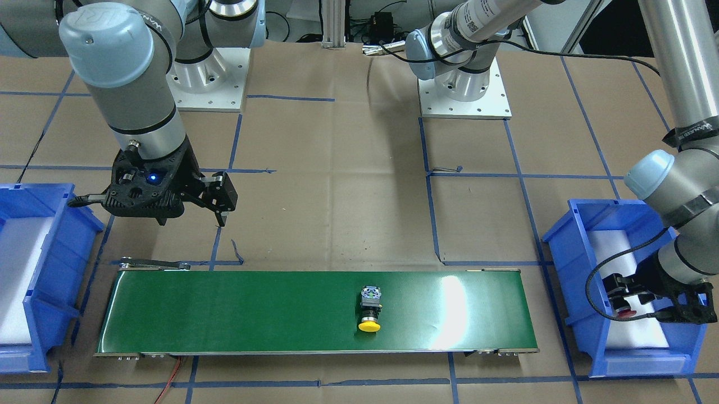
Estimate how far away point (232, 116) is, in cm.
104.7
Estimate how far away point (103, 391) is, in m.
0.71
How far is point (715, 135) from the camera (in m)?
0.61
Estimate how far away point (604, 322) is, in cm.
69.9
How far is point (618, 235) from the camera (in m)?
0.88
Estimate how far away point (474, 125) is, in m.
1.08
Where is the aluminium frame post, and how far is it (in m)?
(333, 11), 1.089 m
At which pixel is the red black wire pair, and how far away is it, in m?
(180, 360), 0.736 m
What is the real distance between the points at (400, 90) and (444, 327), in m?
0.68
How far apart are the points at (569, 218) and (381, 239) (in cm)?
39.5
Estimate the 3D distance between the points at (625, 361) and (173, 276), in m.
0.86
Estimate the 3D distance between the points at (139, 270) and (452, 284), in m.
0.61
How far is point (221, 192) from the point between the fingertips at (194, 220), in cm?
10.8
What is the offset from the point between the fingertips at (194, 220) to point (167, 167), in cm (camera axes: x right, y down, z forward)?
3.4, -6.8, -15.3
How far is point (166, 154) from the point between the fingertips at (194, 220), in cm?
17.5
